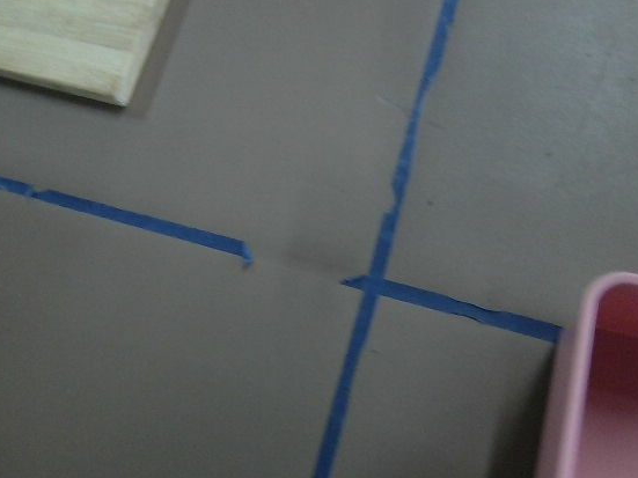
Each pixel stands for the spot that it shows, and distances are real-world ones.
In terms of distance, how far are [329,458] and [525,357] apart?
0.127m

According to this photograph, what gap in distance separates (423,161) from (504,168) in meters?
0.050

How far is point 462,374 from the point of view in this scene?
0.309 m

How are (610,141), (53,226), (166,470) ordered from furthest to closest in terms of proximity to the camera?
(53,226), (166,470), (610,141)

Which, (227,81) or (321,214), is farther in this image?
(227,81)

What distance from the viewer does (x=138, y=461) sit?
1.134ft

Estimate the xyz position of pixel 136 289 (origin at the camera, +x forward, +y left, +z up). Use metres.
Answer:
(0.374, 0.128, -0.036)

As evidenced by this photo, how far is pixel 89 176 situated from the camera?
406 millimetres

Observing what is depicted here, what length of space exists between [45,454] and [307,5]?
0.366 meters

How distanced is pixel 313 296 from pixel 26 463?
0.230m

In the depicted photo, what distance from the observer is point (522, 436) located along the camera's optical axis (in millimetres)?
293

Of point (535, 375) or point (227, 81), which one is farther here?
point (227, 81)

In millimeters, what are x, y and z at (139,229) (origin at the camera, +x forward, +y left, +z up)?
(384, 129, 7)

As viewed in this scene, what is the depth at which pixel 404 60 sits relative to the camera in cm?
36.4

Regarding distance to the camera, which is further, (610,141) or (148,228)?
(148,228)

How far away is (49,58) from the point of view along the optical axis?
0.425 m

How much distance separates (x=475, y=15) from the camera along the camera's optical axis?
36.0 cm

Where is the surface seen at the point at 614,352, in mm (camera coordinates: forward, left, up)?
(290, -160, -62)

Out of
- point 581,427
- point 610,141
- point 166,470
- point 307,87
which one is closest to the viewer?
point 581,427

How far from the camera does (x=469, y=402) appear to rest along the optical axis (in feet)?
0.999

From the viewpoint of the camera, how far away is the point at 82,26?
42.3 centimetres

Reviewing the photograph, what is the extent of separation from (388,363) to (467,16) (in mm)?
236

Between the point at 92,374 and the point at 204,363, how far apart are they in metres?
0.084
